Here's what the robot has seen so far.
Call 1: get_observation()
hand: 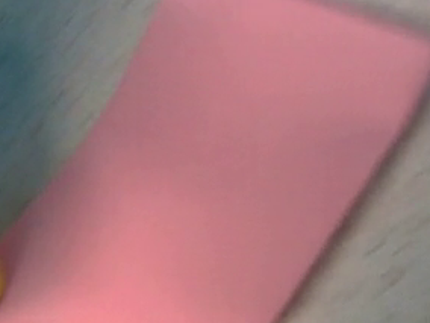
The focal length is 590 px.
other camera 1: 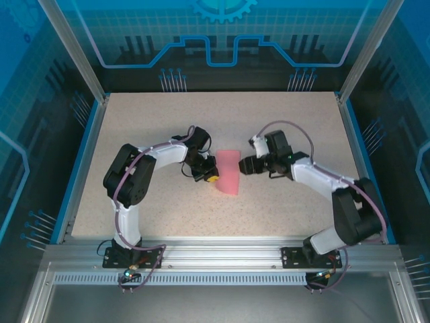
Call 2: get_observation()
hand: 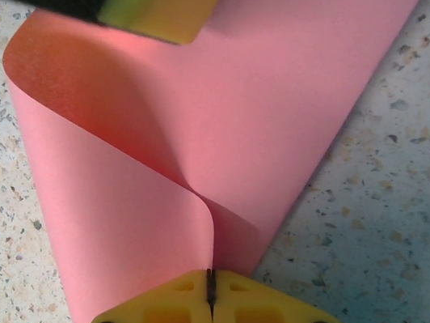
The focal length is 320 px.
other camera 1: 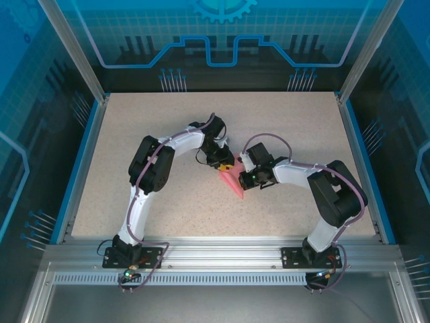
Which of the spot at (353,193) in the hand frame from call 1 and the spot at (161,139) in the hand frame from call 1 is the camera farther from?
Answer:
the spot at (161,139) in the hand frame from call 1
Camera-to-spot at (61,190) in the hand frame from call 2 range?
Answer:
~0.106 m
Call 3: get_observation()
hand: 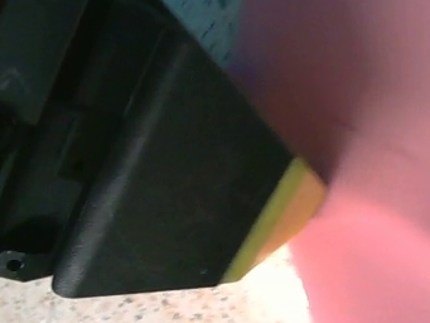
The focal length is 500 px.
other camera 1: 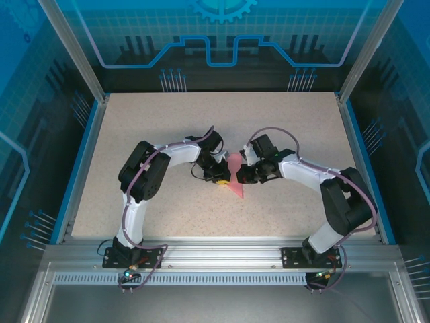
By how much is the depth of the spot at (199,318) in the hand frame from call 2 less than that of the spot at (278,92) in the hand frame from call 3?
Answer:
0.086 m
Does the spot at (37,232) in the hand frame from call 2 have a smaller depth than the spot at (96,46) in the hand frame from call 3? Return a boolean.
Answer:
false
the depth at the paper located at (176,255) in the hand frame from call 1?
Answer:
~0.193 m
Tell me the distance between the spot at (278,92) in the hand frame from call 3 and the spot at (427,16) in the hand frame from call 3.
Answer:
~0.048 m
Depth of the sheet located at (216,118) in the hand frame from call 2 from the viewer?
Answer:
~0.091 m
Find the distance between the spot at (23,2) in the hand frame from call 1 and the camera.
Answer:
~0.252 m
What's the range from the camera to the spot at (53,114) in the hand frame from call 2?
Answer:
~0.106 m
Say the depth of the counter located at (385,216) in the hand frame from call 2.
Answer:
~0.081 m
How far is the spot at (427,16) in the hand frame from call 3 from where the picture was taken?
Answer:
~0.121 m
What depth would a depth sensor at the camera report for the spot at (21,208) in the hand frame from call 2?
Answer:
~0.116 m
